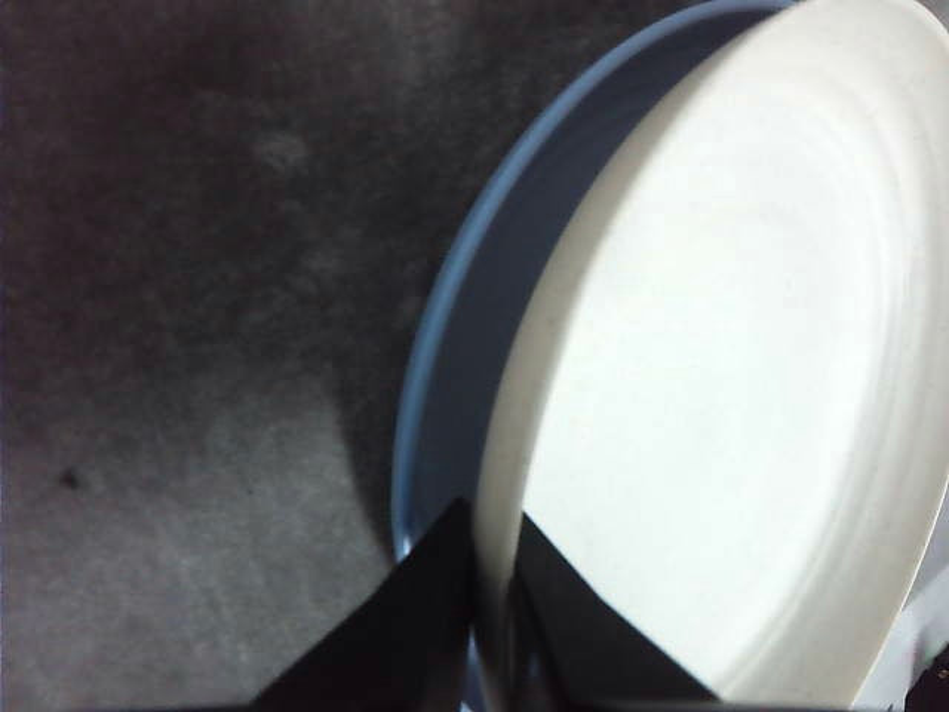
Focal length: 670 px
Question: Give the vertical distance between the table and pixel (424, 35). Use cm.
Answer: 0.0 centimeters

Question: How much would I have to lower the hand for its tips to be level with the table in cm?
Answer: 3.9 centimeters

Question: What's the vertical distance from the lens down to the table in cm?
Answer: 13.1 centimeters

